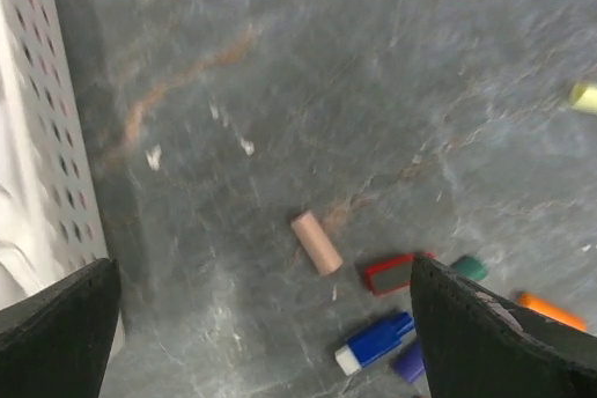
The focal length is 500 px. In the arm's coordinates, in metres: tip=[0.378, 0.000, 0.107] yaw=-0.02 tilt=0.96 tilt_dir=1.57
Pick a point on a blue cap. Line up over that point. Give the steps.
Blue cap: pixel (407, 365)
Spot straight below the gripper: (271, 259)
Offset right in the picture: about 0.065 m
Offset up in the picture: about -0.052 m
Picture right, in the arm's axes = (cos(yaw), sin(yaw)) = (cos(-0.02), sin(-0.02)) = (1.000, -0.020)
Picture up, in the arm's axes = (-sin(yaw), cos(yaw)) = (0.020, 1.000)
Move = offset right * picture right + offset up * picture up = 0.065 * (1.000, -0.020) + (-0.052) * (0.020, 1.000) = (0.064, -0.053) m
New position = tip + move = (0.378, 0.000) + (0.064, -0.053) = (0.442, -0.053) m
Length of the move = sqrt(0.064^2 + (-0.053)^2) = 0.083 m
Lined up to begin with (within 0.02 m)? 0.083 >= 0.02, so no
